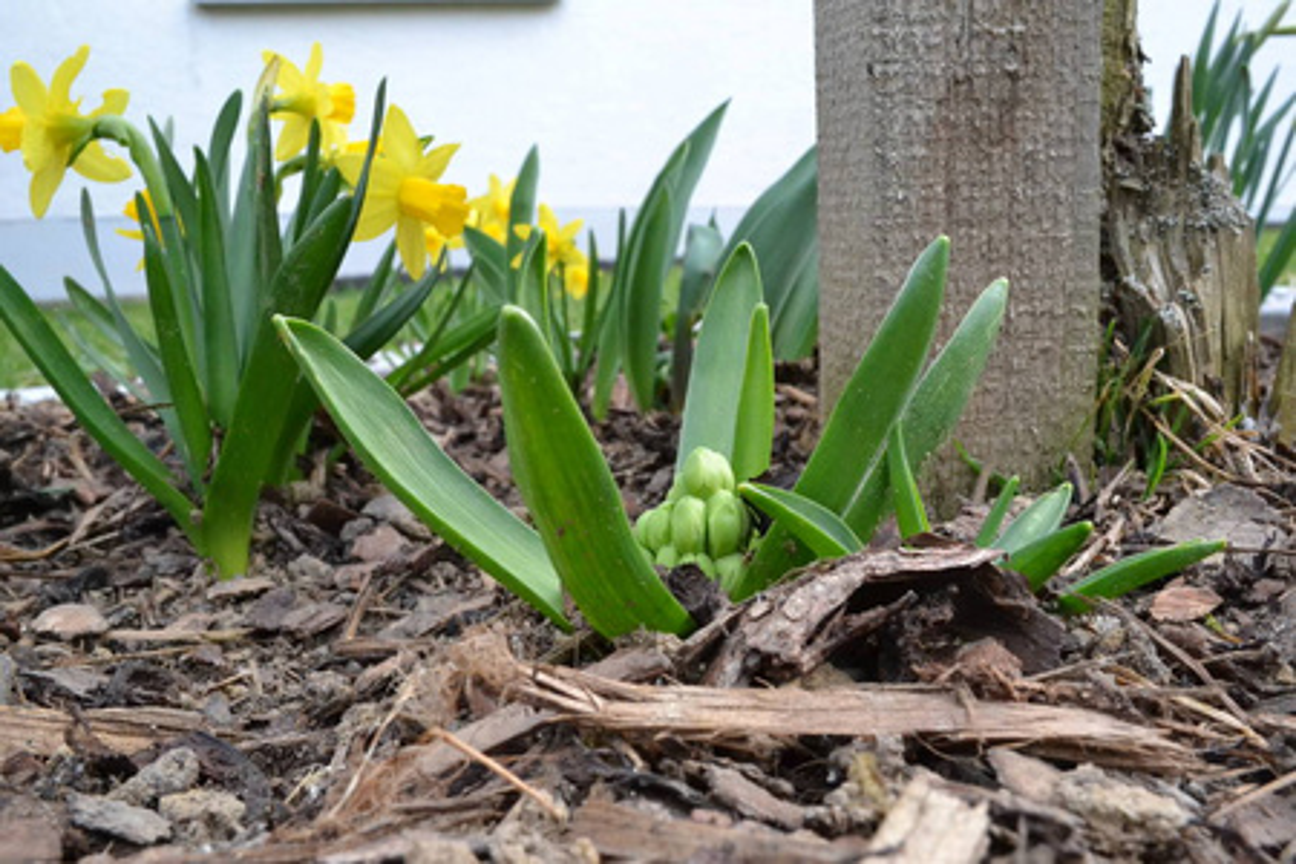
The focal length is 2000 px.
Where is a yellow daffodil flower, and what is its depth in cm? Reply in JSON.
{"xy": [407, 191], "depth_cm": 67.8}
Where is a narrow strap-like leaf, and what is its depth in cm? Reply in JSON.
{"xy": [862, 413], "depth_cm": 50.6}
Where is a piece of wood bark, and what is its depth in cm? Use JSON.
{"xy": [848, 718], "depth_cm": 46.1}
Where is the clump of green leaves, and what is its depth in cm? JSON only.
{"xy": [709, 456], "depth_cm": 53.9}
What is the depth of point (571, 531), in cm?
48.5
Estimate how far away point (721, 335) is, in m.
0.592
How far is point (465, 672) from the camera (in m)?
0.478
